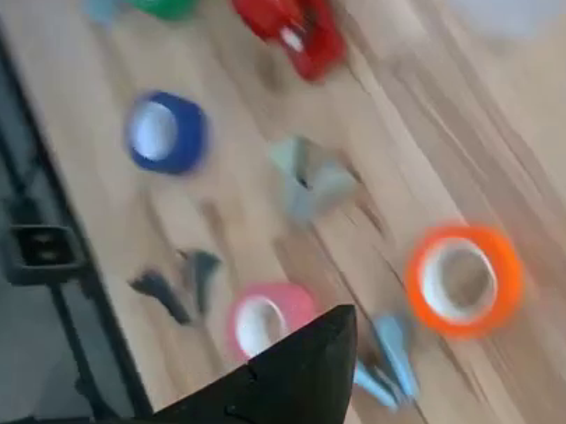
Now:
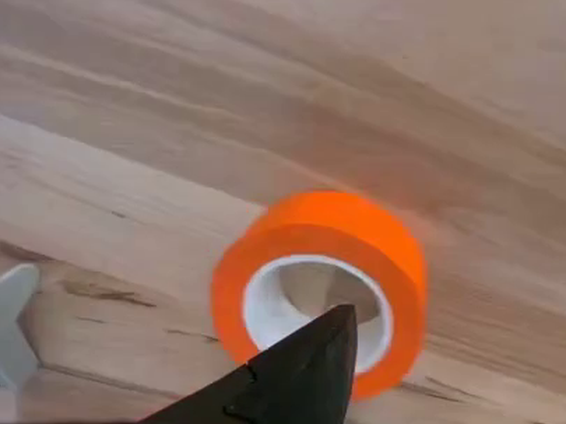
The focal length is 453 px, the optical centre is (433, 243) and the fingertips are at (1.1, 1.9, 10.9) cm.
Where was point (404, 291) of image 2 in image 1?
[507, 280]
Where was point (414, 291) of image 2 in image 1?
[511, 282]
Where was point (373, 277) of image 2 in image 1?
[494, 268]
